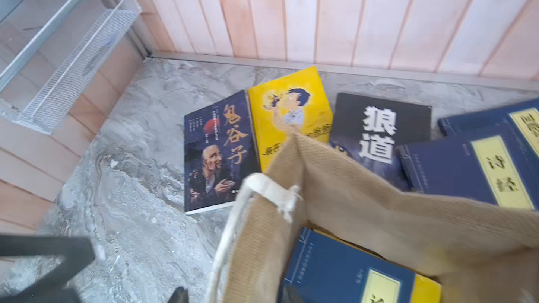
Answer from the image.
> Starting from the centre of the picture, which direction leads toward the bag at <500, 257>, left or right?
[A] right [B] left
[A] right
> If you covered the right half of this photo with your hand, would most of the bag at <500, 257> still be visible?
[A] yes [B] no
[B] no
